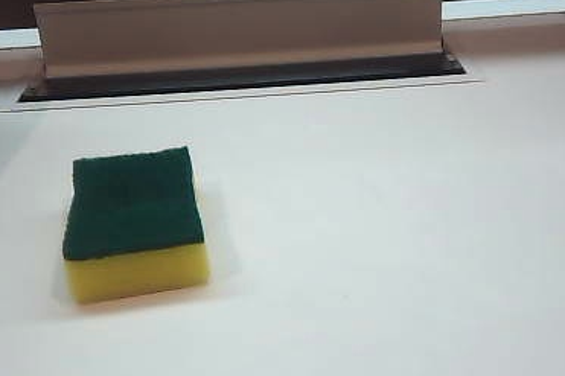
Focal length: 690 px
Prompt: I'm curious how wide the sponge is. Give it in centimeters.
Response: Close to 6.7 cm.

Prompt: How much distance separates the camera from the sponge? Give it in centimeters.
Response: It's roughly 35.2 cm from the lens.

